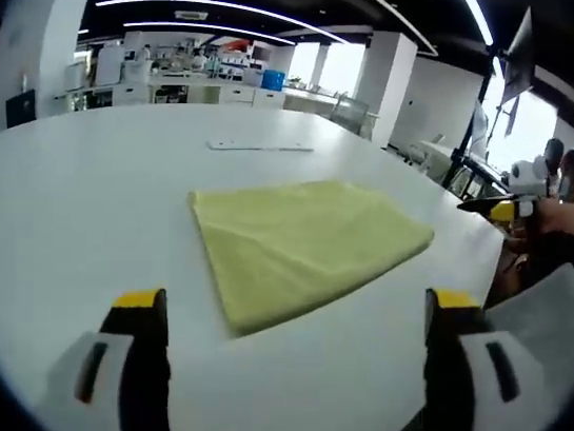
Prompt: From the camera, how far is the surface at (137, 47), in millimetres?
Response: Around 3831 millimeters.

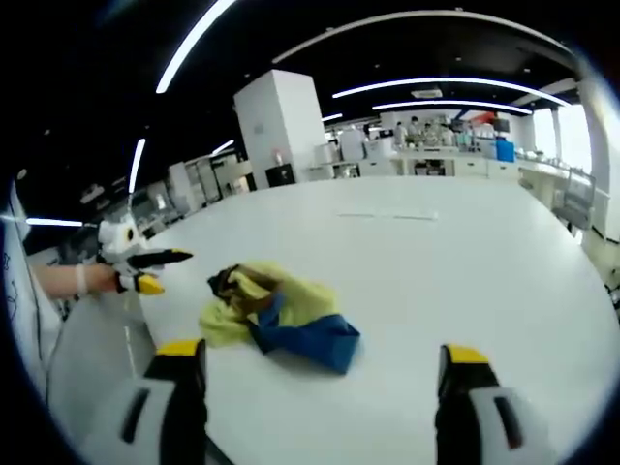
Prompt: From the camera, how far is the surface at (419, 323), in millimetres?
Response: Around 204 millimeters.

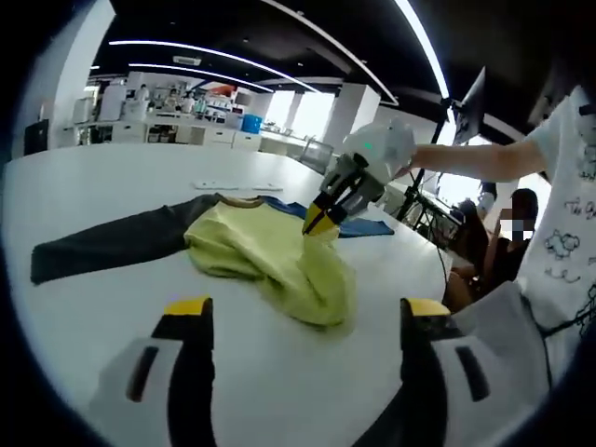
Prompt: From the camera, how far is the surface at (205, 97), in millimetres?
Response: Around 4385 millimeters.

